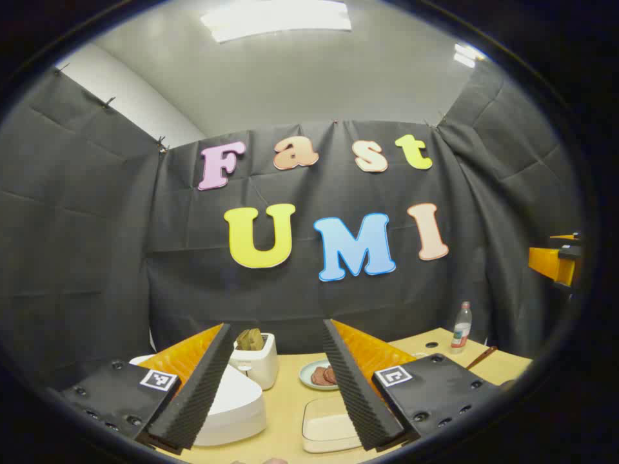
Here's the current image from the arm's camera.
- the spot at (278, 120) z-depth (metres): 2.696
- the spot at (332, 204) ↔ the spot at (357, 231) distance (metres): 0.193
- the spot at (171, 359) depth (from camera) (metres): 0.067
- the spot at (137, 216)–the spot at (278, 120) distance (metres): 2.642
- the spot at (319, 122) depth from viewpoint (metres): 1.167
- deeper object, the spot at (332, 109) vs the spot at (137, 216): spot at (332, 109)
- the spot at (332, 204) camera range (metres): 0.997
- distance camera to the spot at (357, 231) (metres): 0.948
